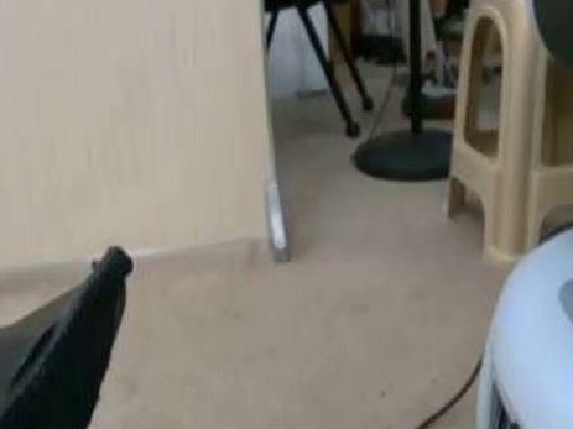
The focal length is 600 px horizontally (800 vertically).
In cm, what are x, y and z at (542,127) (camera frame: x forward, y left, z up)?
(119.1, -51.9, 13.3)

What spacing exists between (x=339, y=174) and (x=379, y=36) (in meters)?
2.010

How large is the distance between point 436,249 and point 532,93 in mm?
319

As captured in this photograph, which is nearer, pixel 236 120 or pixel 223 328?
pixel 223 328

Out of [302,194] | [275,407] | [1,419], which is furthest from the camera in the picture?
[302,194]

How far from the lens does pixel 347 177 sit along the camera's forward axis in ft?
5.908

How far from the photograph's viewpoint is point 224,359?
3.347ft

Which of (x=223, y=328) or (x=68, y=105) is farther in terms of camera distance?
(x=68, y=105)

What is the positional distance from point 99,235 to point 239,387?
0.611 meters

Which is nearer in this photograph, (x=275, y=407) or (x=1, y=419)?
(x=1, y=419)

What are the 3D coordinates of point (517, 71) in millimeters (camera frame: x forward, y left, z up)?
(1165, -454, 211)

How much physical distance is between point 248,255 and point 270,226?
0.072 m

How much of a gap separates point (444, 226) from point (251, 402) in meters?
0.700

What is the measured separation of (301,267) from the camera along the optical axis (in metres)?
1.301

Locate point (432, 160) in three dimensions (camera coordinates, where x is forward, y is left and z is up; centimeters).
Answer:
(175.8, -43.2, 12.0)

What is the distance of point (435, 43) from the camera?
7.298ft

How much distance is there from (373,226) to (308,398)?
619 millimetres

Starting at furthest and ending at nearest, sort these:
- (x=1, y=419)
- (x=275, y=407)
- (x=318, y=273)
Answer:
(x=318, y=273) → (x=275, y=407) → (x=1, y=419)

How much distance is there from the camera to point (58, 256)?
1.417 meters

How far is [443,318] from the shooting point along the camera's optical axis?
105.9 cm

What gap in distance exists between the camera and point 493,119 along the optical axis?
146.3 centimetres

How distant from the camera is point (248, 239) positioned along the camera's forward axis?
143.9 cm

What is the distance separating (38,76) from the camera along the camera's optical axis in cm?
134.4
